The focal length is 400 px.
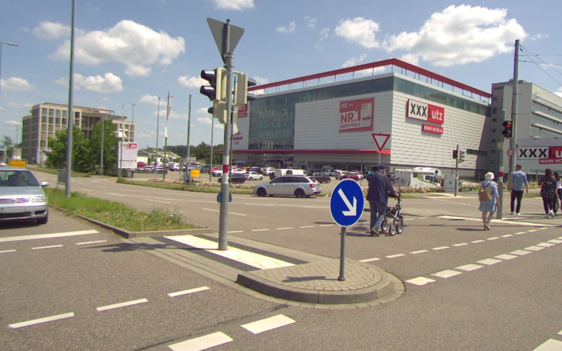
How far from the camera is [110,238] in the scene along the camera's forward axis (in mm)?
8179

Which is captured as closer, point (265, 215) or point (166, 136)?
point (265, 215)

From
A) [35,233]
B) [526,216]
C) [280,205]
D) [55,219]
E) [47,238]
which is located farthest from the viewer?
[280,205]

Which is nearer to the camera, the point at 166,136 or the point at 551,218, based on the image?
the point at 551,218

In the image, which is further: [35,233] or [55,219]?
[55,219]

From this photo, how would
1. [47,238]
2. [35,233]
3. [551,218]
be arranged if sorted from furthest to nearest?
[551,218] > [35,233] > [47,238]

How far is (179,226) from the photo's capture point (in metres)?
9.44

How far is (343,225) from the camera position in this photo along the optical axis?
1078 cm

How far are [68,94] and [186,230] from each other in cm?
1048

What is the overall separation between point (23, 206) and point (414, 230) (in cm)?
946

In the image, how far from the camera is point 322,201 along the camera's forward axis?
2089 centimetres

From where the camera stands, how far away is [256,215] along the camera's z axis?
13.2m

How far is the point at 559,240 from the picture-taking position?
8.58 meters

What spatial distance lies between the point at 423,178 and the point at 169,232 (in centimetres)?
4234

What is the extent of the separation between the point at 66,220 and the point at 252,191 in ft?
63.6

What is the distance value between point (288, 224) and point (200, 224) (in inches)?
96.8

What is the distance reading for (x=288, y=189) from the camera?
25.7 meters

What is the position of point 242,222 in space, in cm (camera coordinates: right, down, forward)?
(-108, 127, 1127)

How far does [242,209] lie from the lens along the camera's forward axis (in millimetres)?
15356

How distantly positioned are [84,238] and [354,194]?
591 centimetres

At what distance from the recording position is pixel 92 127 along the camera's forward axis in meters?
72.1

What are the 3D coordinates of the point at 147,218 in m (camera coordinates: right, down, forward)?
(-3.43, 1.07, 10.40)

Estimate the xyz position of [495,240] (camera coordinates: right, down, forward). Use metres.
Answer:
(4.71, 1.36, 8.59)
